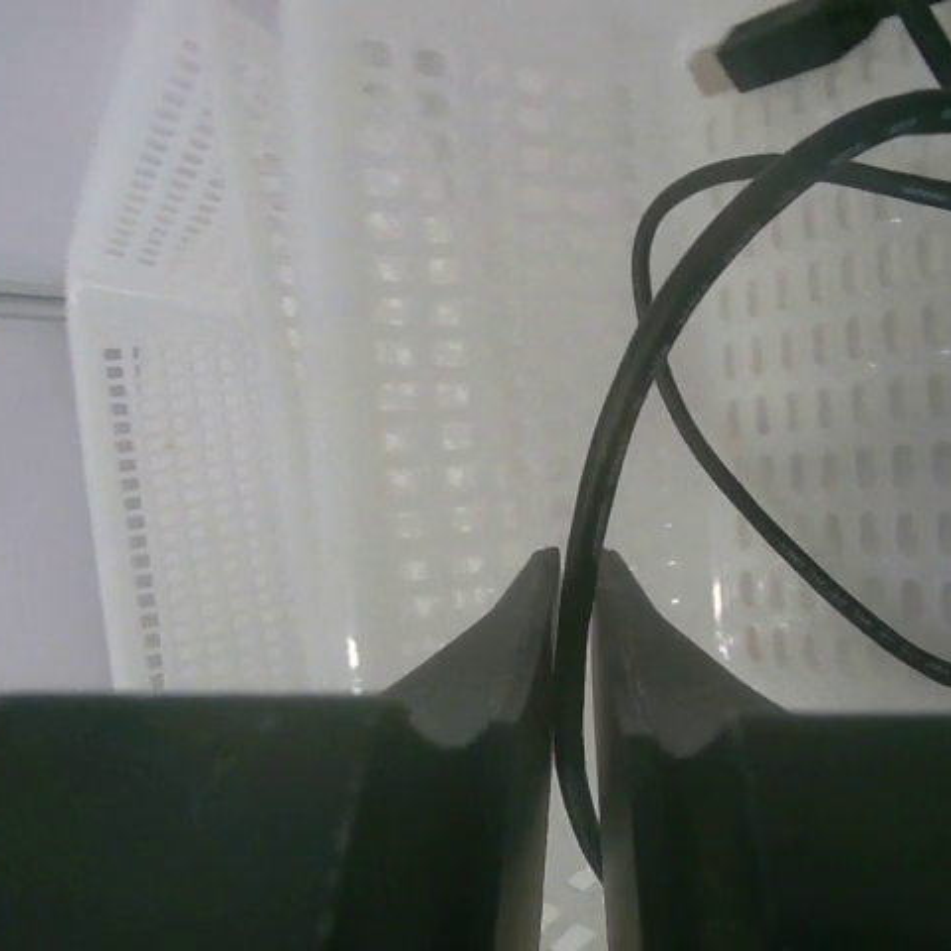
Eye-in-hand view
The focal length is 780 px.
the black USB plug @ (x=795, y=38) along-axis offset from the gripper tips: 12.0 cm.
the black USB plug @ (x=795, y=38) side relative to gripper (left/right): Right.
